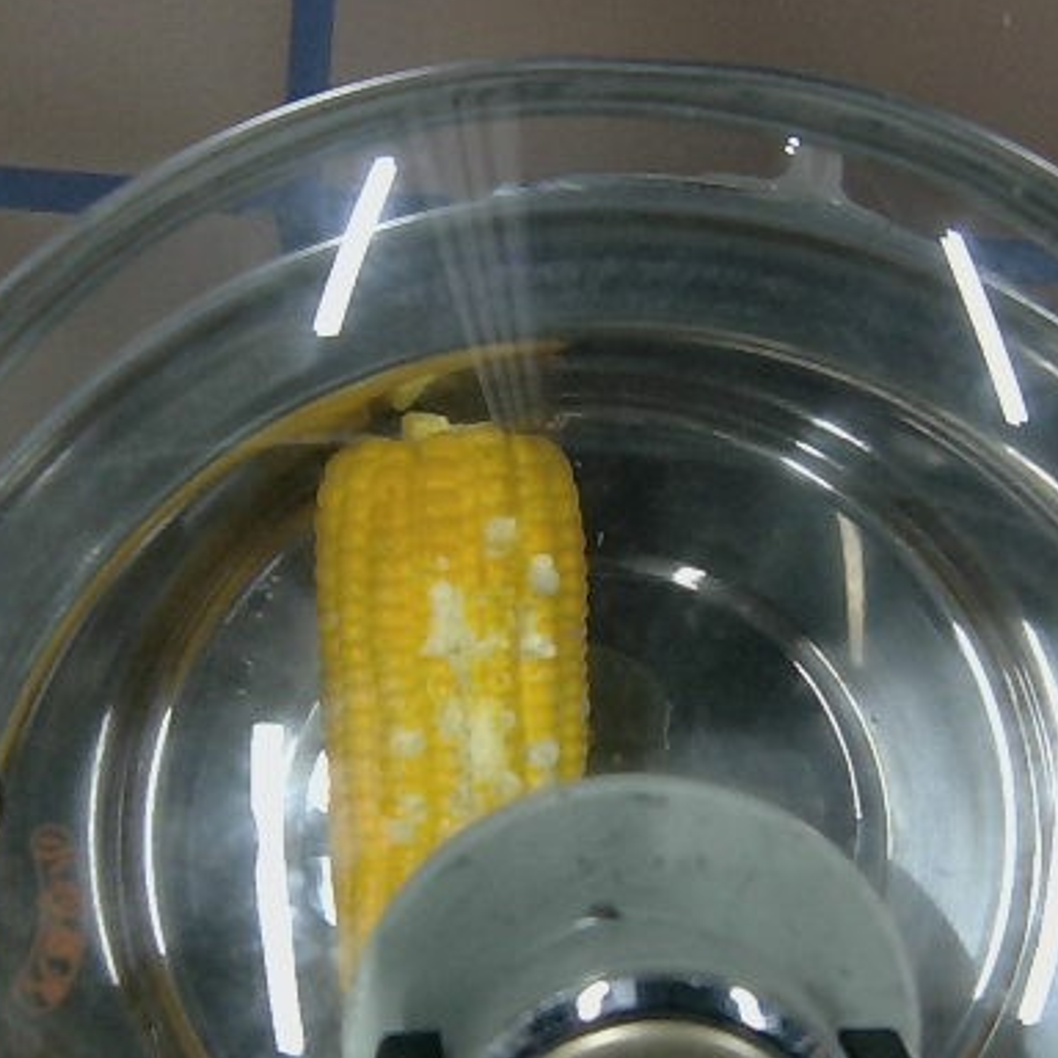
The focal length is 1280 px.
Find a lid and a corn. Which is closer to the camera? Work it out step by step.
Lid: at (982, 571), depth ~ 24.8 cm
Corn: at (447, 527), depth ~ 22.2 cm
Compare the depths: 22.2 < 24.8
Closer to the camera: corn
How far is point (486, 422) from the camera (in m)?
0.225
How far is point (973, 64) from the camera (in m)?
0.304
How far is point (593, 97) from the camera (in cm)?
19.4
